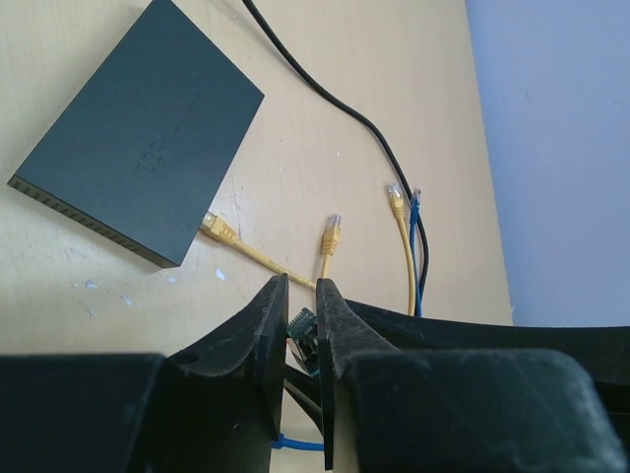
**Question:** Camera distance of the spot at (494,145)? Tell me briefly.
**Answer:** Around 75.3cm.

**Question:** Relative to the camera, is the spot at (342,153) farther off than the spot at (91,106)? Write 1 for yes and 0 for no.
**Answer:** 1

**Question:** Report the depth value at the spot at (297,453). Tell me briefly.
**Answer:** Roughly 33.1cm.

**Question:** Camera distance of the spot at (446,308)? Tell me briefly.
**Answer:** Its depth is about 55.4cm.

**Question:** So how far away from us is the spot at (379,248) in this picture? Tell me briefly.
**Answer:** 44.8cm from the camera.

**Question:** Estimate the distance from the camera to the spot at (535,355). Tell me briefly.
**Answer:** 3.4cm, roughly.

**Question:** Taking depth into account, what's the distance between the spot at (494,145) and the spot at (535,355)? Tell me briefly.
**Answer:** Roughly 81.6cm in a straight line.

